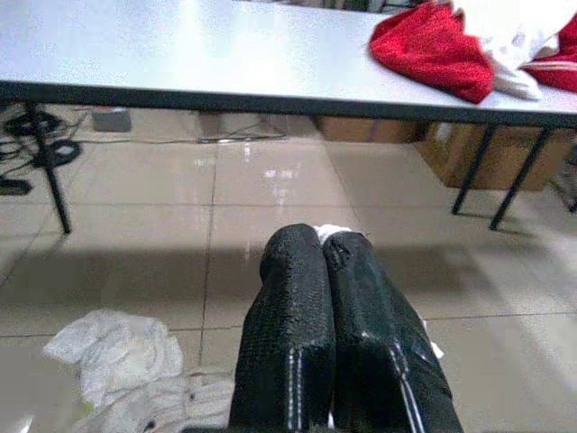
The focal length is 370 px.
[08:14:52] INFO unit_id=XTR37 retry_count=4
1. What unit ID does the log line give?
XTR37
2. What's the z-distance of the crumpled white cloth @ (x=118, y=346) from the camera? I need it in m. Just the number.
0.852
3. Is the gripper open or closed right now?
It looks closed, with its two black fingers together.
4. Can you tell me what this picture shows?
A black gripper points across a shiny tiled floor toward a white table with red and white cloths on it, with more pale cloth lying on the floor at the lower left and boxes under the table.
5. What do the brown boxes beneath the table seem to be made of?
They seem to be made of cardboard.
